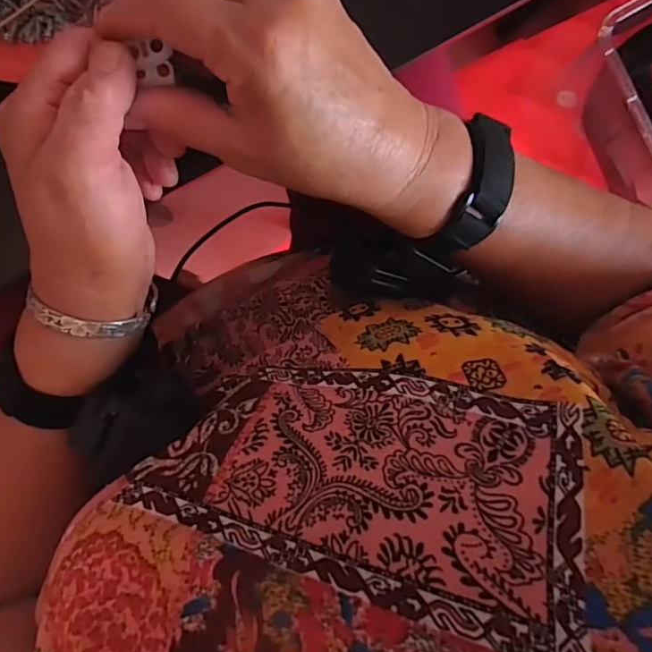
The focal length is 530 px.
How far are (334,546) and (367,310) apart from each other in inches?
4.70

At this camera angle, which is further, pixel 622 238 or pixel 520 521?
pixel 622 238

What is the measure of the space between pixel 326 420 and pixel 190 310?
21.2cm

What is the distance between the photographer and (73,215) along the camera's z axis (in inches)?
7.42

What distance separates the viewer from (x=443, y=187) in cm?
23.3

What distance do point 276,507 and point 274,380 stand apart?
0.062 m

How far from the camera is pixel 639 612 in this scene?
0.156 meters

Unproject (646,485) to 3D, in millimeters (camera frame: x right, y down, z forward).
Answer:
(94, 46, 165)

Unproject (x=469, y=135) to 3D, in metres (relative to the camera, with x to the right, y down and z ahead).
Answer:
(0.068, -0.091, 0.245)

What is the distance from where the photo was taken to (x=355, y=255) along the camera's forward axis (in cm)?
27.4

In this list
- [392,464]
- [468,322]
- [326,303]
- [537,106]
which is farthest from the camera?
[537,106]

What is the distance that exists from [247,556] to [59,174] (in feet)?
0.486

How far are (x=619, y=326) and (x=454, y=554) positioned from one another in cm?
16.1

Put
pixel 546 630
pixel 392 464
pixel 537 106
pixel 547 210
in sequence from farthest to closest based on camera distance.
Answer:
pixel 537 106, pixel 547 210, pixel 392 464, pixel 546 630

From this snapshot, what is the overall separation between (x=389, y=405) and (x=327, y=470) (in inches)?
1.35

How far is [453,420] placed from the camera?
0.203m

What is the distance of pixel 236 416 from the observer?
0.235m

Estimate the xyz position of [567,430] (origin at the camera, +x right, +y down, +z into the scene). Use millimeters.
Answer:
(82, 35, 189)

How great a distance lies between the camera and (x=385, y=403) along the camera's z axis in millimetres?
214

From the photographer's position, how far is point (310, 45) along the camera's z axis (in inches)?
7.04

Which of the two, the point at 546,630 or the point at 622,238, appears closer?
the point at 546,630

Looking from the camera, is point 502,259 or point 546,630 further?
point 502,259

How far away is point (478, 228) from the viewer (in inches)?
9.87
